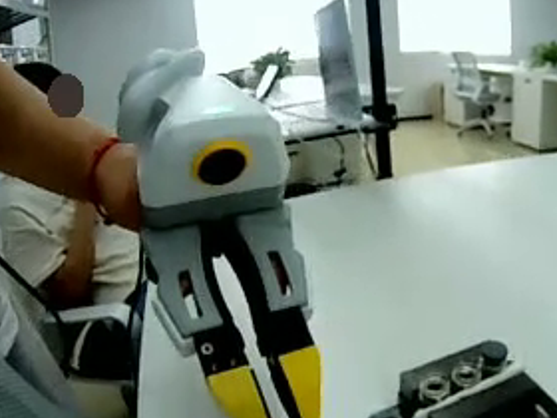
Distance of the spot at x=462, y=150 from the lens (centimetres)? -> Approx. 353.0 centimetres.
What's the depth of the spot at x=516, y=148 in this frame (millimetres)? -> Approx. 3505 millimetres.
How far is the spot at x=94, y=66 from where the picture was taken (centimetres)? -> Approx. 402.6 centimetres.
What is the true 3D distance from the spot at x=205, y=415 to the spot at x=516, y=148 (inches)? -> Approx. 156.9 inches.
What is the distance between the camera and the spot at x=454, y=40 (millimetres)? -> Approx. 4414 millimetres.
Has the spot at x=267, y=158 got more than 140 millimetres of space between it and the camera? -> Yes.
